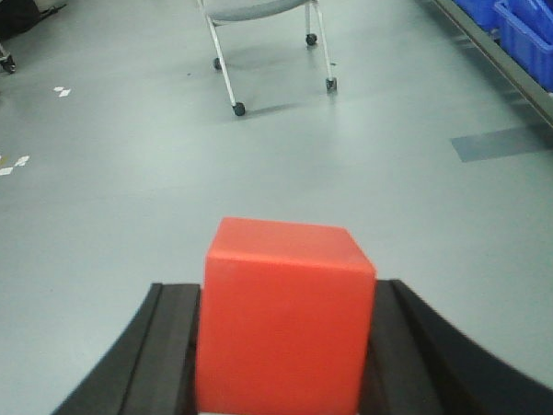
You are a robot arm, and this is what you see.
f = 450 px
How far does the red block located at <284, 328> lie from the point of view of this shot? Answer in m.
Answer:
Depth: 0.09 metres.
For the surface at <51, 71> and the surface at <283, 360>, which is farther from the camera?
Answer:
The surface at <51, 71> is deeper.
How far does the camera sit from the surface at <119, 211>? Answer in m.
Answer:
Roughly 1.73 metres from the viewpoint.
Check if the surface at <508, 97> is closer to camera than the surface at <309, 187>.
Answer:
No
